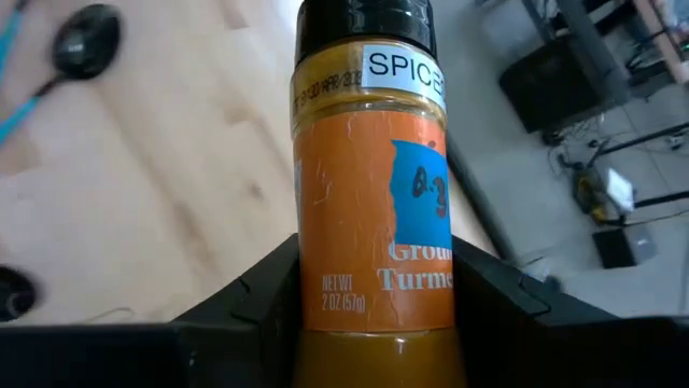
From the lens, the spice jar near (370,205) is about 7.5 cm away.
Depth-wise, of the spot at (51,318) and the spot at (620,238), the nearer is the spot at (51,318).
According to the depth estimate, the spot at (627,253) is 256.3 cm from the camera.
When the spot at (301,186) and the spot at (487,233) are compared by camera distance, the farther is the spot at (487,233).
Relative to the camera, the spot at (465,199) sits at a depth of 50.8 cm.
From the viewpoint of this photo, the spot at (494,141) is 232.6 cm away.
